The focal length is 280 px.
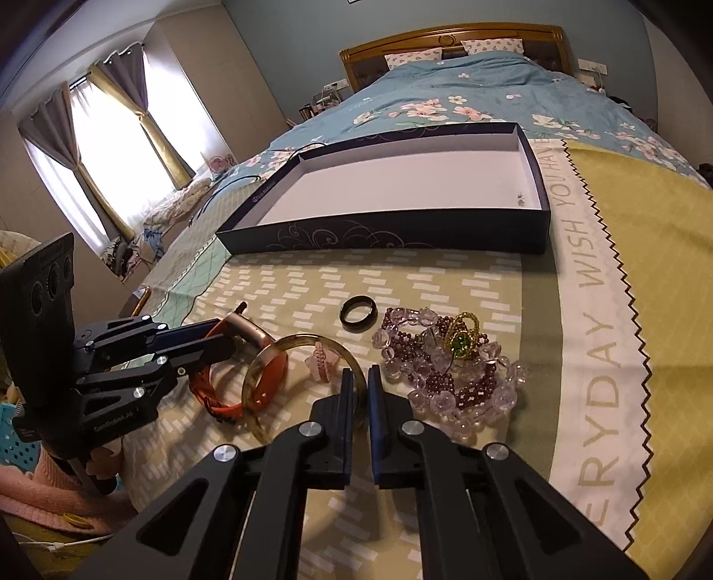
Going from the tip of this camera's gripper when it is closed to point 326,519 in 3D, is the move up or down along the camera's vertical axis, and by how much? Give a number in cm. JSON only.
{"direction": "down", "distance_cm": 5.4}

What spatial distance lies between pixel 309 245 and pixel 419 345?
13.4cm

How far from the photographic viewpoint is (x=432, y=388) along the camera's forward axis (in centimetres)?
11.4

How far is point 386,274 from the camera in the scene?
17.4 cm

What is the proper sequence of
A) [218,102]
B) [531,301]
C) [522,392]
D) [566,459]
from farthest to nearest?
[218,102] > [531,301] > [522,392] > [566,459]

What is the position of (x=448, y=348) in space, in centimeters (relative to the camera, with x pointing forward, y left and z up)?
(12.0, -4.1, -1.8)

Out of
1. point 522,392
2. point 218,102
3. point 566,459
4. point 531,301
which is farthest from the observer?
point 218,102

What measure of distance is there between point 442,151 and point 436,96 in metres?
0.692

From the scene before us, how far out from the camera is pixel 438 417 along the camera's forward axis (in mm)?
107

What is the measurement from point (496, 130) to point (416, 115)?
0.426 meters

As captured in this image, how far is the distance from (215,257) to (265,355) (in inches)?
8.75

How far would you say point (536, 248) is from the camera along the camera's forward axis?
0.137 meters

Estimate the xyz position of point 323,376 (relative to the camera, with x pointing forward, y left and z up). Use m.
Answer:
(0.137, 0.018, -0.035)

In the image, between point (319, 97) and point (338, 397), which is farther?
point (319, 97)

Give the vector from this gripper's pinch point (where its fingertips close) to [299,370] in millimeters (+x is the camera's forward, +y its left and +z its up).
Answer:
(20, 34, 2)

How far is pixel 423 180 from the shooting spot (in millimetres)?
233

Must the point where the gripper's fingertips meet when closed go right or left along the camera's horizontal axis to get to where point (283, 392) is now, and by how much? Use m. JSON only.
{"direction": "left", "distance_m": 0.042}

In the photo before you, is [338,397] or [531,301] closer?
[338,397]

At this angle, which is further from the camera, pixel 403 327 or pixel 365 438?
pixel 403 327

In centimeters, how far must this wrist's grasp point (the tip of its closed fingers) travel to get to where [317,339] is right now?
3.0

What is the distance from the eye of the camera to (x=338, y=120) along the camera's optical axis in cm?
94.7

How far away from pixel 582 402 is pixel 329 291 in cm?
16.1

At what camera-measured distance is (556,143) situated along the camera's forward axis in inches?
7.85

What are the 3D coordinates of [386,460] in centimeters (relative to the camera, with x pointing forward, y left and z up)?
(7.0, -0.8, -4.4)

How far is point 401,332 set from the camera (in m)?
0.139

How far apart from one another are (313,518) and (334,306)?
0.400 feet

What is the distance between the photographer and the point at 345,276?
187 millimetres
